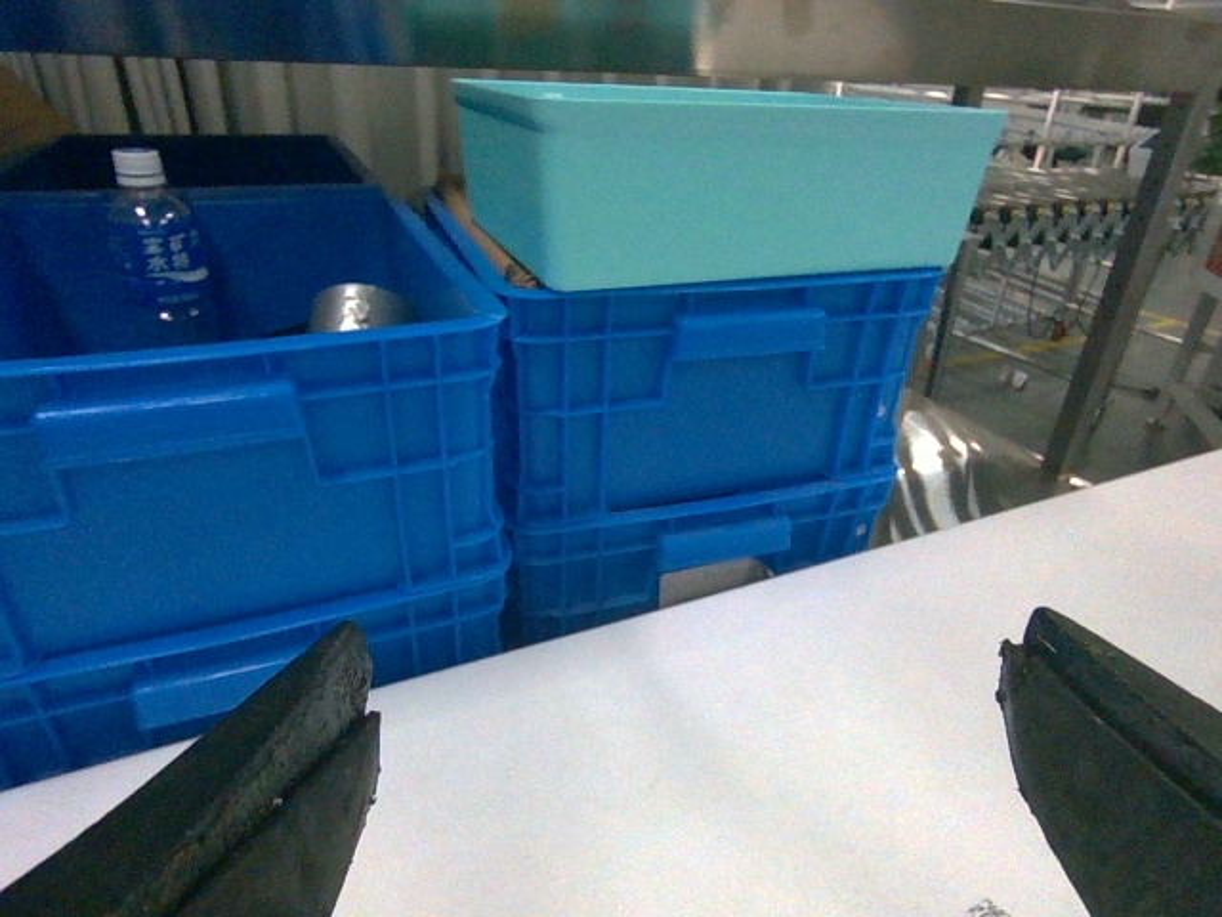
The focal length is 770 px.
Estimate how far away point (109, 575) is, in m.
0.37
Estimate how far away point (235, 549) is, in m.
0.39
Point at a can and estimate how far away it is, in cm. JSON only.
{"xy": [359, 308], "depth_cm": 55.8}
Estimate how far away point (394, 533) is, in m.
0.43
